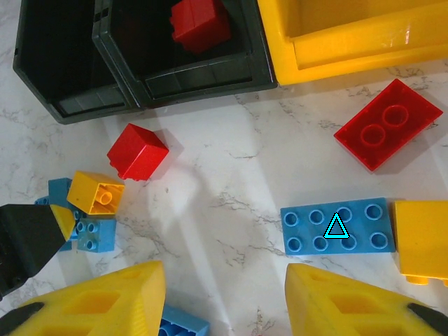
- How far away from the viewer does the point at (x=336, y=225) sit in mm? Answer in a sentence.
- The camera sees the point at (x=336, y=225) at a depth of 169 mm.
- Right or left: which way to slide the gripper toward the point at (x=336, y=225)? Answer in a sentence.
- To reach the point at (x=336, y=225), the hand has to go right.
